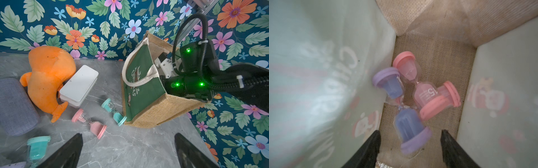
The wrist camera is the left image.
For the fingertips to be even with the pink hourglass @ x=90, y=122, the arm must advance 17.2 centimetres.
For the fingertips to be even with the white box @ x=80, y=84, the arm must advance 22.4 centimetres.
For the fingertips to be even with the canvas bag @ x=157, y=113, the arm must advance 15.9 centimetres.
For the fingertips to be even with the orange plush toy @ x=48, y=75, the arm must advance 19.3 centimetres.
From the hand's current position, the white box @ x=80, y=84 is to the left.
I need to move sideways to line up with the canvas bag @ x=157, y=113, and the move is 8.5 centimetres right.
